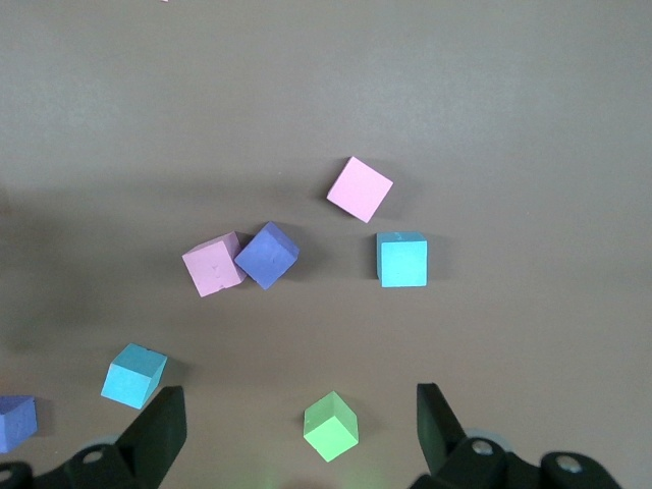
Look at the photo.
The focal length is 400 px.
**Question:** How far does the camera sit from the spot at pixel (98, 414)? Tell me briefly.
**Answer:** Estimated at 646 millimetres.

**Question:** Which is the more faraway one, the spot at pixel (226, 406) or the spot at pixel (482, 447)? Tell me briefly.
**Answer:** Probably the spot at pixel (226, 406).

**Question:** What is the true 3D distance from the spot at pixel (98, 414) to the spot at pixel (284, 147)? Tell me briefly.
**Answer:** That's roughly 535 millimetres.

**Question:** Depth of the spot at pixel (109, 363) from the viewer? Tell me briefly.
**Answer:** Somewhere near 621 millimetres.

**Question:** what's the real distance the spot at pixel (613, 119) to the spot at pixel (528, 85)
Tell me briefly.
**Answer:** About 124 millimetres.

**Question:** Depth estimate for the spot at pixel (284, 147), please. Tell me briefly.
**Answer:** 531 millimetres, roughly.

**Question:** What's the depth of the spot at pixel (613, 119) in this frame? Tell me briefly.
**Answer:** About 511 millimetres.

